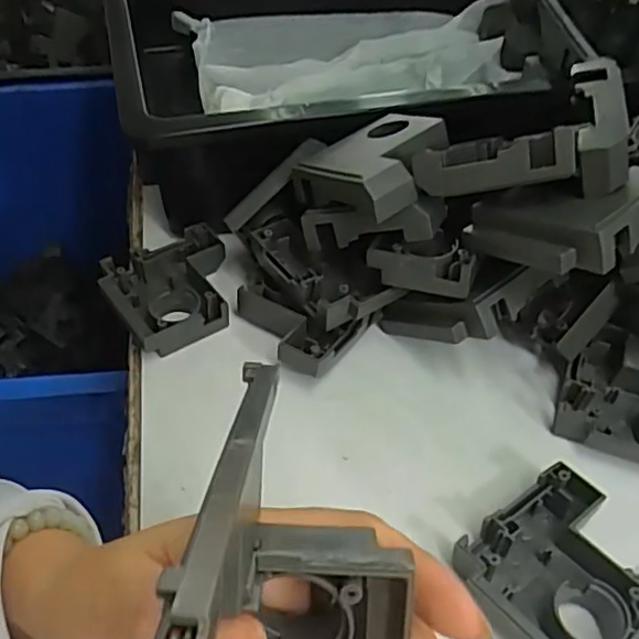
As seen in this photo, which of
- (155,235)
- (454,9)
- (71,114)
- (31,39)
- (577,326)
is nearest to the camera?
(577,326)

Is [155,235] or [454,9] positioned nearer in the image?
[155,235]

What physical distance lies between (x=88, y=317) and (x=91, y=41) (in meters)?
0.441

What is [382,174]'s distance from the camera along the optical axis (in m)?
0.343

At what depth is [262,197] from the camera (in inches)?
16.02

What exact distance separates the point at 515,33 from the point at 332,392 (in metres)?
0.439

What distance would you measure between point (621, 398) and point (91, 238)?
2.456 feet

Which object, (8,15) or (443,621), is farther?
(8,15)

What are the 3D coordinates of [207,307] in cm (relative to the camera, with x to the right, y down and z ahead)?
(-6.8, -0.6, 40.0)

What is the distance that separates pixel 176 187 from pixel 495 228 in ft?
0.769

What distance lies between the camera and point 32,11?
1.061 meters

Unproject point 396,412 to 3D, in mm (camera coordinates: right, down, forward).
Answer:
(43, 53, 369)

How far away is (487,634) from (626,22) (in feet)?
1.679

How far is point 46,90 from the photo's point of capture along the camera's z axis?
0.813 metres

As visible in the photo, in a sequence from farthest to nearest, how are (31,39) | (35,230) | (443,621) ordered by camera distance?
(31,39)
(35,230)
(443,621)

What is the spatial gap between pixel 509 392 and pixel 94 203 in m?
0.690

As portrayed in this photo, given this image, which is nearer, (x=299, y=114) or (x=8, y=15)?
(x=299, y=114)

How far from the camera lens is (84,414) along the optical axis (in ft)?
1.659

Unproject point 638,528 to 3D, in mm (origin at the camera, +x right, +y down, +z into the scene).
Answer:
(159, 104, 328)

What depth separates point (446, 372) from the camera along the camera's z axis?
39.1 cm

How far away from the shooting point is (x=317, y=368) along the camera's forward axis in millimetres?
363

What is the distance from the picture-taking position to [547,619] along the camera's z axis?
0.276 m

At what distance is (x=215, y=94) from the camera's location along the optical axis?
0.539 m
